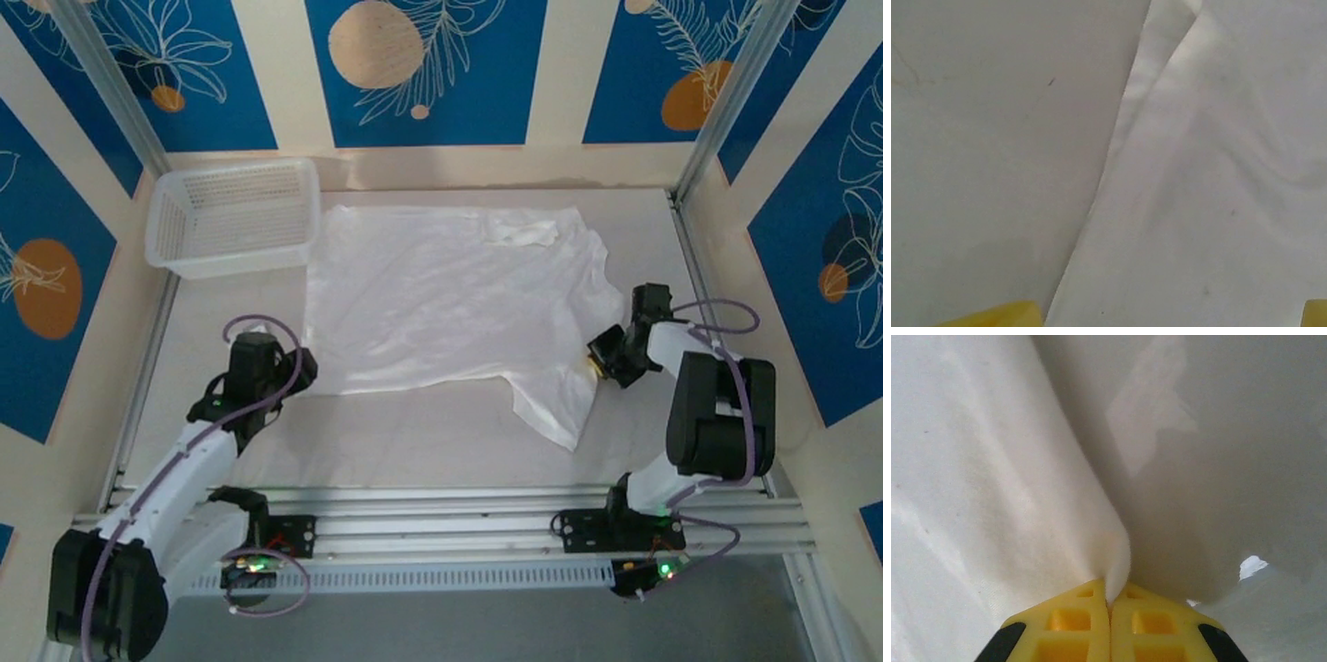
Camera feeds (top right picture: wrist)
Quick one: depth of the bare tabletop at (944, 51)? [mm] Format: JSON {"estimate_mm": 177}
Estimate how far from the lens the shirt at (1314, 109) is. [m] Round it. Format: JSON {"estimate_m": 0.21}
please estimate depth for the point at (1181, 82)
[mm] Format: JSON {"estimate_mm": 198}
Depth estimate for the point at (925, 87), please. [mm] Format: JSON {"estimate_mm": 172}
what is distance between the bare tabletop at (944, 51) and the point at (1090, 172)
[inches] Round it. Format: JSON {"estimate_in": 3}
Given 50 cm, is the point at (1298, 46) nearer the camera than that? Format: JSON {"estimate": true}
